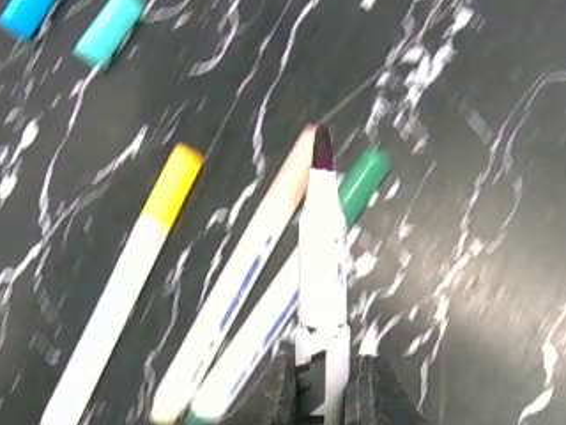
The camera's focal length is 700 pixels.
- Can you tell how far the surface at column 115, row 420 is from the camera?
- ~0.273 m.
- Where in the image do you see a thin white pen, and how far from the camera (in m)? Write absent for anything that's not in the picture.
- column 319, row 257, 0.141 m
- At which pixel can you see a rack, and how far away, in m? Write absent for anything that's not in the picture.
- absent
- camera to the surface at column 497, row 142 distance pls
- ~0.262 m.
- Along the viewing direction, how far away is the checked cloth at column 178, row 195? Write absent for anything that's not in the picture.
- absent
